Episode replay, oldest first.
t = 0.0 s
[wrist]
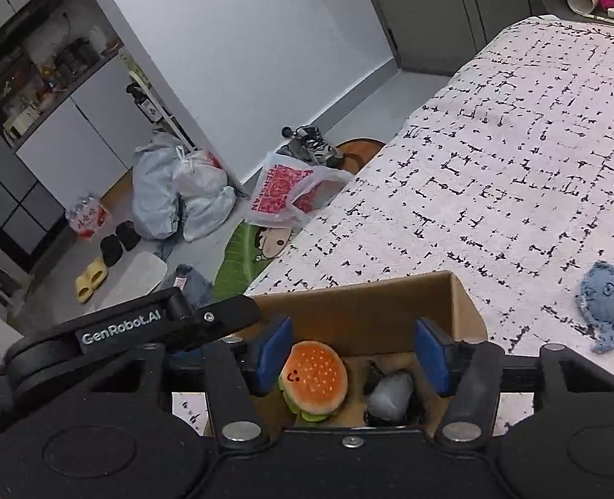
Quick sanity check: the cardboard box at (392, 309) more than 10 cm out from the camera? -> yep
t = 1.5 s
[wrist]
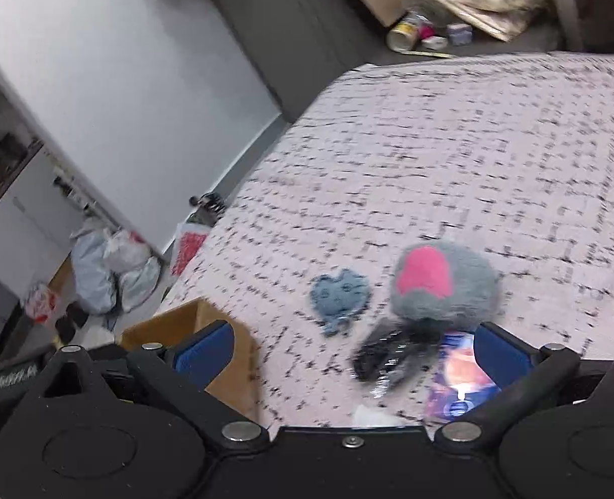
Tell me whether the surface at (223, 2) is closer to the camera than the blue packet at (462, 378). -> nope
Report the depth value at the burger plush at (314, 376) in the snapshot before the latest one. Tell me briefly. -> Estimated at 26.4 cm.
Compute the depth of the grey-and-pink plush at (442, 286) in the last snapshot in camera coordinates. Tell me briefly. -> 26.0 cm.
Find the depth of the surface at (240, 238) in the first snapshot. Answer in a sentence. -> It's roughly 126.9 cm from the lens.
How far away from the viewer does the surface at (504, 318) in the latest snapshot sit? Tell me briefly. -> Maybe 27.4 cm.
